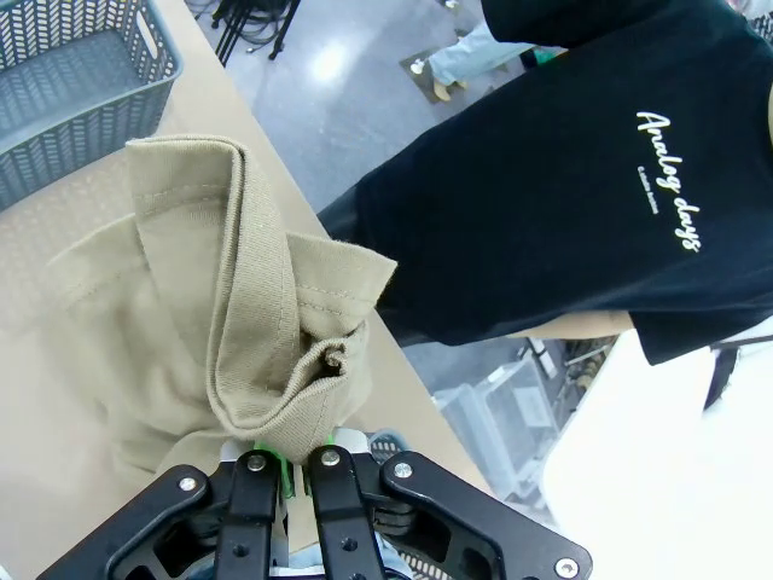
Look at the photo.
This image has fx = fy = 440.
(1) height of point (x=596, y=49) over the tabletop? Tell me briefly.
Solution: Its height is 37.4 cm.
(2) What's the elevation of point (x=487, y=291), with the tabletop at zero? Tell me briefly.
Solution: It's 12.9 cm up.
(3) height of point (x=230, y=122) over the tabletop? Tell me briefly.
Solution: It's 0.0 cm up.
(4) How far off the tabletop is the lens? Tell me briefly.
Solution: It's 51.1 cm up.
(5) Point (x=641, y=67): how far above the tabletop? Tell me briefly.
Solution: Its height is 41.1 cm.
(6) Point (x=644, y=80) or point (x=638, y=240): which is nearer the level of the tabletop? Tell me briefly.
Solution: It's point (x=638, y=240).
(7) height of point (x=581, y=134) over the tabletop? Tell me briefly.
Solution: It's 32.5 cm up.
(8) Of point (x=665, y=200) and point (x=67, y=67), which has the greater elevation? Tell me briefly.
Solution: Point (x=665, y=200) is higher.
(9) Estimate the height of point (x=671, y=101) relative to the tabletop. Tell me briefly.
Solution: Its height is 42.4 cm.
